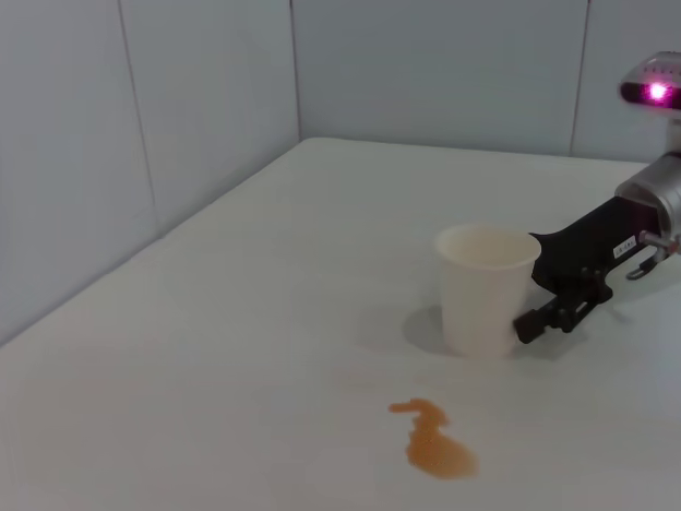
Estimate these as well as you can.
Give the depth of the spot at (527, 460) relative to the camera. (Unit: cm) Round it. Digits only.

39

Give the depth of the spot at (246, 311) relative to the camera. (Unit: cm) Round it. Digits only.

55

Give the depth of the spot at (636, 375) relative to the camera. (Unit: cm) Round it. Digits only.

47

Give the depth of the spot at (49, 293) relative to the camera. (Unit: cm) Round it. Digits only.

55

